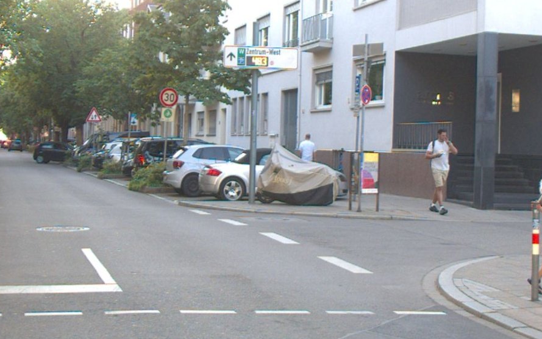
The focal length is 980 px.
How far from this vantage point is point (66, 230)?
15.7m

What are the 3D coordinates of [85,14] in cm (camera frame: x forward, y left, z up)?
(6403, 1220, 970)

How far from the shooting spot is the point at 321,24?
33.9 metres

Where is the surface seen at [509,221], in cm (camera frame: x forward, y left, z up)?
(2106, -506, -104)

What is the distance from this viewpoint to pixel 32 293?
374 inches

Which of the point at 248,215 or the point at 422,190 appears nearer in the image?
the point at 248,215

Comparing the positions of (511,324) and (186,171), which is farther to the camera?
(186,171)

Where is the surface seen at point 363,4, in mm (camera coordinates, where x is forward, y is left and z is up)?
(31605, -2978, 5055)

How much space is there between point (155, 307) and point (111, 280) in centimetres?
169

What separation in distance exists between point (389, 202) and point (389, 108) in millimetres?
5128

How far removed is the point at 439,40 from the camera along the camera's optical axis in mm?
26032

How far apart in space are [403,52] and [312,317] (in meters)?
20.9

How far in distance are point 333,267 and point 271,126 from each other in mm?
29701

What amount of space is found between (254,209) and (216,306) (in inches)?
512

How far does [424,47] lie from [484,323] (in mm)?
19597

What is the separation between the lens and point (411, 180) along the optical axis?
27.5 m

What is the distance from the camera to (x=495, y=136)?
2357 centimetres

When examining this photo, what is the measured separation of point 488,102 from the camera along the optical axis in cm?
2363

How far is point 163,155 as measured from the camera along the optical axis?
3397 cm

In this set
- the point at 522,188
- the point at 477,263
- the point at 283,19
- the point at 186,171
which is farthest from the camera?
the point at 283,19

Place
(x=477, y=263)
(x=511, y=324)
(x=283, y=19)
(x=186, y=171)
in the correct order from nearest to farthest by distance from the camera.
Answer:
(x=511, y=324) → (x=477, y=263) → (x=186, y=171) → (x=283, y=19)

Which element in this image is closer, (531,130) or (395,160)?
(531,130)

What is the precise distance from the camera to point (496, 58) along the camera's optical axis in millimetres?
23629
